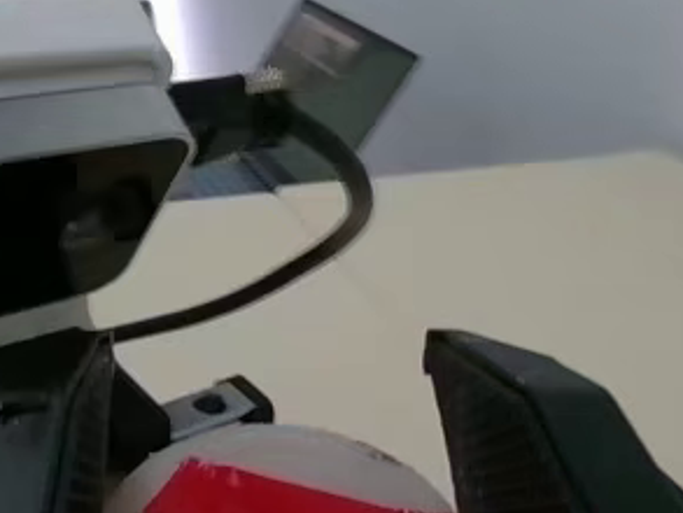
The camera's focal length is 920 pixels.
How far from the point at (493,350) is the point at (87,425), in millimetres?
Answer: approximately 41 millimetres
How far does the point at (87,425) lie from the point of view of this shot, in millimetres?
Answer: approximately 81 millimetres
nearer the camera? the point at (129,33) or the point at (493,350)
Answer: the point at (493,350)
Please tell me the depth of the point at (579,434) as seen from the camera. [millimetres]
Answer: approximately 79 millimetres
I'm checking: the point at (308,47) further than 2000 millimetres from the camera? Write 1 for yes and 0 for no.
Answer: 0
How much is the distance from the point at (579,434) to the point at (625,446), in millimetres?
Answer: approximately 4 millimetres
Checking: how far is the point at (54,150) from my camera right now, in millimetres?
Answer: approximately 113 millimetres
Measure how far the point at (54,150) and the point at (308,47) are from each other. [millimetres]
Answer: approximately 1075 millimetres
